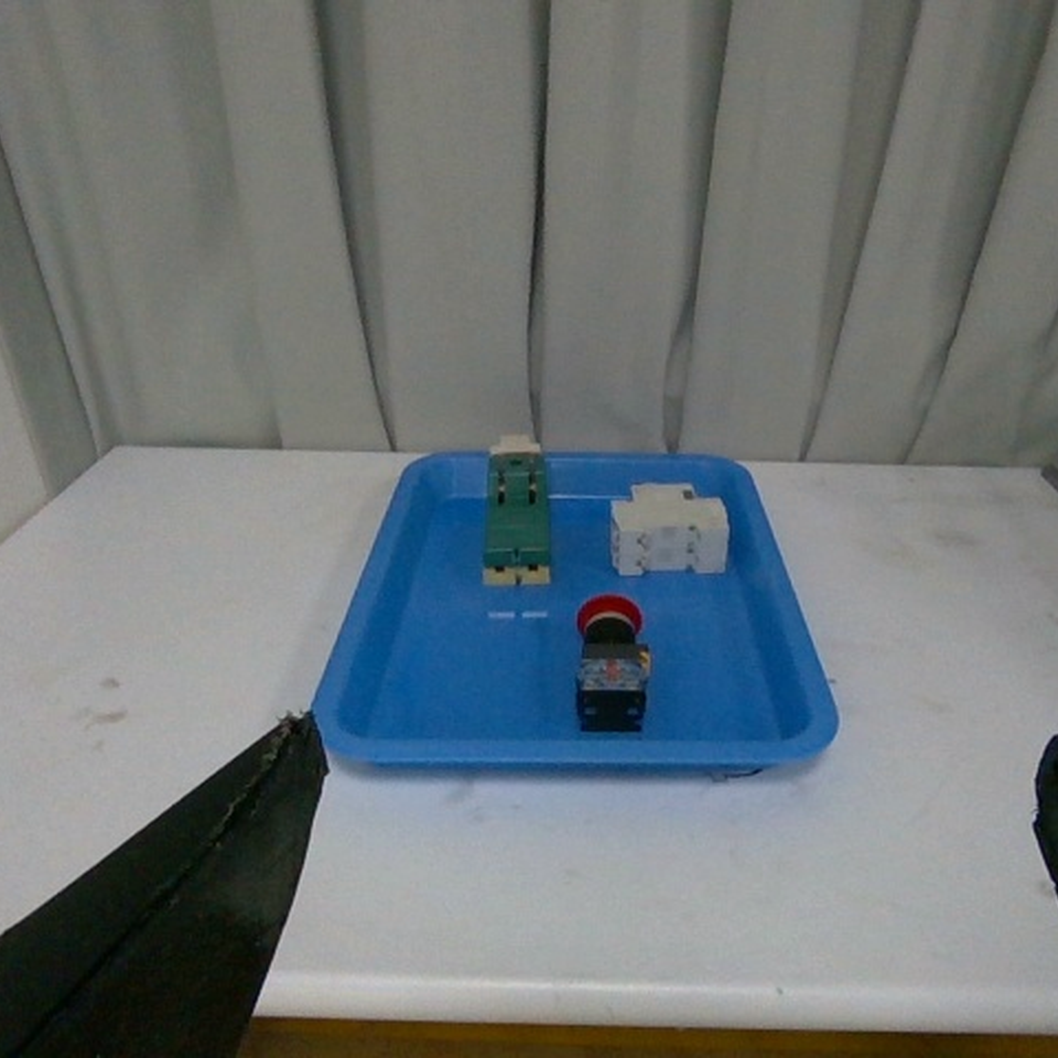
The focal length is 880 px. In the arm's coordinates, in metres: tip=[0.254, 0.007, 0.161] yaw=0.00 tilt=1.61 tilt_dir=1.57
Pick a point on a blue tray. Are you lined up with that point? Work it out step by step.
Blue tray: at (450, 671)
Going straight down, the gripper lands: below the picture
Offset right in the picture ≈ -0.083 m
Offset up in the picture ≈ 0.343 m
Picture right, in the arm's axes = (cos(yaw), sin(yaw)) = (cos(0.00), sin(0.00)) = (1.000, 0.000)
Picture up, in the arm's axes = (-sin(yaw), cos(yaw)) = (0.000, 1.000)
Move = offset right × picture right + offset up × picture up = -0.083 × (1.000, 0.000) + 0.343 × (0.000, 1.000) = (-0.083, 0.343) m
New position = tip + move = (0.254, 0.007) + (-0.083, 0.343) = (0.171, 0.350) m
Distance to move = √((-0.083)² + 0.343²) = 0.353 m
Lined up (within 0.02 m)? 0.353 ≥ 0.02, so no
